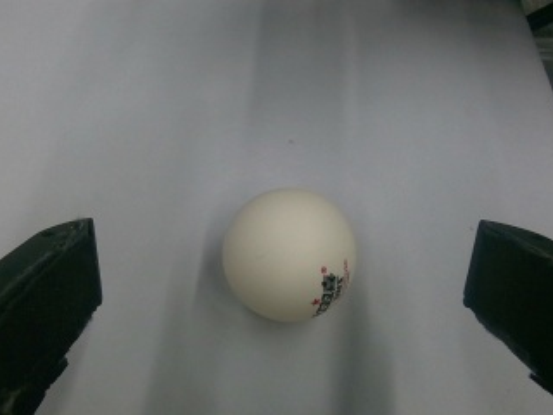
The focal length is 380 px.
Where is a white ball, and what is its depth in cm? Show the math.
Pixel: (291, 241)
Opposite edges: (223, 255), (355, 255)
Size in pixels = 355 - 223 = 132 px
Actual size ≈ 3.7 cm
Depth = focal length · actual size / size in pixels = 380 · 3.7 / 132 = 10.7 cm
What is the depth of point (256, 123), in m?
0.17
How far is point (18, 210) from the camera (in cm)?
14.7
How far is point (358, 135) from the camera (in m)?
0.16
